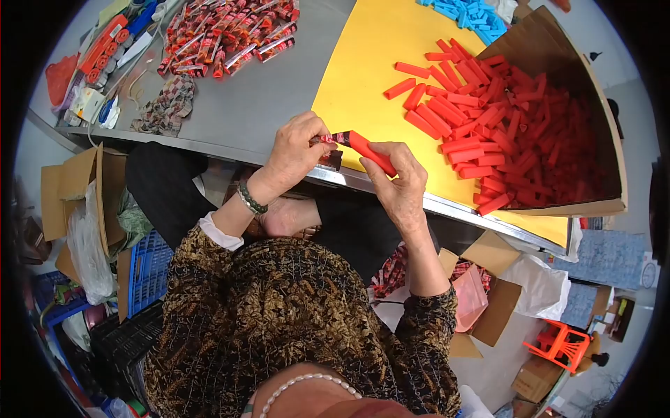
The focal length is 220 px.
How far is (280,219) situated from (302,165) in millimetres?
233

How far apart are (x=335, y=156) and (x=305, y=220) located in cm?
17.7

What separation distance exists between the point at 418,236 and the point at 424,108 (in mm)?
262

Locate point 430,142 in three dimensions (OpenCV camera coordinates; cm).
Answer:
(18.9, -14.5, 40.3)

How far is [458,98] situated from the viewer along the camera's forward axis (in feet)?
1.260

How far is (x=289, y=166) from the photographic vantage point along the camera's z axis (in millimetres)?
258

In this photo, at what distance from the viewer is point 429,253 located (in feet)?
0.989

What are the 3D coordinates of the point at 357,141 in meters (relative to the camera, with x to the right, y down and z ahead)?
(0.023, -0.092, 0.270)

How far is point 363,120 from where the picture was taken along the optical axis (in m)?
0.381

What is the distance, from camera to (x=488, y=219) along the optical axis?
419 mm

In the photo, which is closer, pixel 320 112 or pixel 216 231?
pixel 216 231

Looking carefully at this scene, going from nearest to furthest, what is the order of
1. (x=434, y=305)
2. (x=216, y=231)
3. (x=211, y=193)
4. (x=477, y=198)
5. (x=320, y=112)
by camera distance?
(x=216, y=231), (x=434, y=305), (x=320, y=112), (x=477, y=198), (x=211, y=193)

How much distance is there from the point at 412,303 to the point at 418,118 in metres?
0.357

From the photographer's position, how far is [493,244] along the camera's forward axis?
69.9cm

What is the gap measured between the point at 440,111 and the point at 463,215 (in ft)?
0.737

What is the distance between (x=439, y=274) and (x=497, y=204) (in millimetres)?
256

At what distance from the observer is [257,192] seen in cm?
26.8

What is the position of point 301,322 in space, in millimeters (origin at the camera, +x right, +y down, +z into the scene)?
(-49, 142, 247)

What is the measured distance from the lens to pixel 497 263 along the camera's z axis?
0.725 meters

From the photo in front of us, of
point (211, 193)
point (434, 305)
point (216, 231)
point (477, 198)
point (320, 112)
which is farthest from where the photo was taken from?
point (211, 193)

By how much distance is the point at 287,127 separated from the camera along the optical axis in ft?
0.808

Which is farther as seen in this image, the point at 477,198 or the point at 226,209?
the point at 477,198

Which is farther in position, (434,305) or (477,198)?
(477,198)
